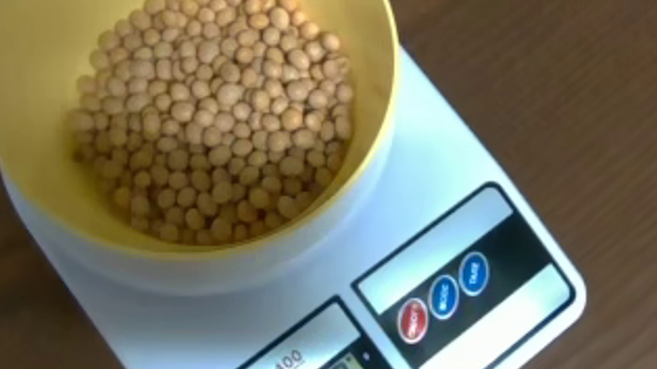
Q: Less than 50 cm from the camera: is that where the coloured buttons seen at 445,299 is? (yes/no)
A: yes
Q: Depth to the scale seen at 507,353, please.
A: about 24.1 cm
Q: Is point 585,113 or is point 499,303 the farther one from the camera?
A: point 585,113
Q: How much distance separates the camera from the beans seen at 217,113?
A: about 22.9 cm
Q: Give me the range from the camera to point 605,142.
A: about 28.4 cm
